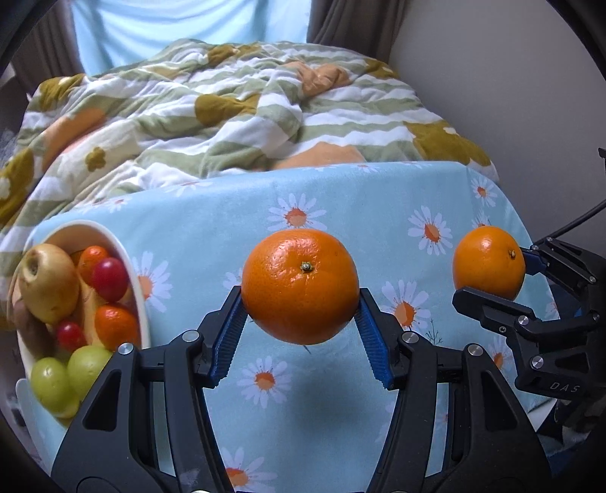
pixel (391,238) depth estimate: 8.5 inches
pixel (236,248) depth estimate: 7.5 inches
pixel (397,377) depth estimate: 2.4 inches
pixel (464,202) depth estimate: 10.0 inches
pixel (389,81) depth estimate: 28.1 inches
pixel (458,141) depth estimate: 17.5 inches
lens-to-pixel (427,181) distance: 10.3 inches
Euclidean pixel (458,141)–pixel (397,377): 23.1 inches
